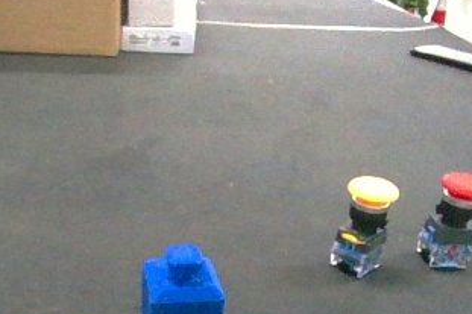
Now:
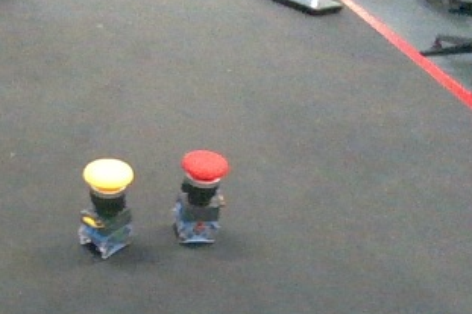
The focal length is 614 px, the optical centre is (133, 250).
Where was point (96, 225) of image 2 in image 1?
[357, 241]
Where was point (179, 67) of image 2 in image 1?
[362, 115]
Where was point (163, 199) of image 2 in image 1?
[398, 228]
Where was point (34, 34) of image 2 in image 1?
[210, 86]
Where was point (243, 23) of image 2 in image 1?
[410, 79]
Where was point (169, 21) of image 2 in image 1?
[336, 77]
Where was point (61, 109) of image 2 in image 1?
[261, 148]
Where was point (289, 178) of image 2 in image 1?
out of view
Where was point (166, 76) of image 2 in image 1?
[352, 123]
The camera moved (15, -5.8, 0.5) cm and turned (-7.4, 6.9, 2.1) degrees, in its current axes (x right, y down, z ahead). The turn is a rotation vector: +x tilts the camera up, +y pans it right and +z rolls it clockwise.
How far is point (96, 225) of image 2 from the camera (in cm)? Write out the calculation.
Same point in image 1: (357, 241)
Lens distortion: small
Without the rotation = (357, 241) rotated by (7.4, -6.9, -2.1) degrees = (276, 156)
Disparity in x = 276 - 96 = 180 px
Pixels from centre = 276 - 133 = 143 px
Depth = (focal length × move right - pixels from centre × move ahead) / disparity = (614 × 15 - 143 × 0.5) / 180 = (9210 - 71.5) / 180 = 9138.5 / 180 = 50.8 cm
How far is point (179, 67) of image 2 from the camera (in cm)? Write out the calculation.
Same point in image 1: (362, 115)
Lens distortion: small
Without the rotation = (362, 115) rotated by (7.4, -6.9, -2.1) degrees = (281, 28)
Disparity in x = 281 - 179 = 102 px
Pixels from centre = 281 - 133 = 148 px
Depth = (focal length × move right - pixels from centre × move ahead) / disparity = (614 × 15 - 148 × 0.5) / 102 = (9210 - 74) / 102 = 9136 / 102 = 89.6 cm
